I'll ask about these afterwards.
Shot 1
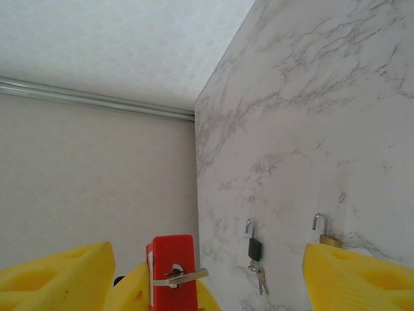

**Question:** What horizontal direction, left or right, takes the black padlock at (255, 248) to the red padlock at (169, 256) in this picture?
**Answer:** Left

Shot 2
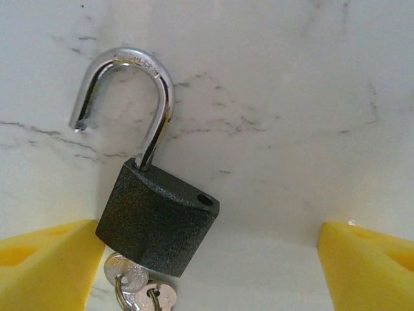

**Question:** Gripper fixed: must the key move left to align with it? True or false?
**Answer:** False

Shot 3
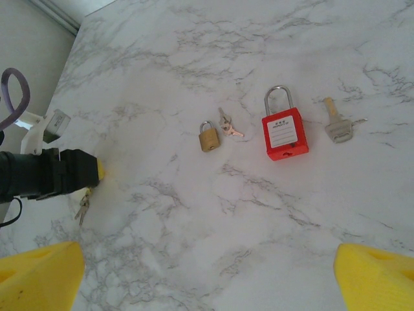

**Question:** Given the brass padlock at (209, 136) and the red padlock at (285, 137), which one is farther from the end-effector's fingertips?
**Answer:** The brass padlock

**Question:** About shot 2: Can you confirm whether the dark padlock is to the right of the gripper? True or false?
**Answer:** False

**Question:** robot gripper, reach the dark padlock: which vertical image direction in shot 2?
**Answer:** Up

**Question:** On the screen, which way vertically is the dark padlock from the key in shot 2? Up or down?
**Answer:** Up

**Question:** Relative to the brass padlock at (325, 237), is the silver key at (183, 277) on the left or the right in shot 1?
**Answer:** Left

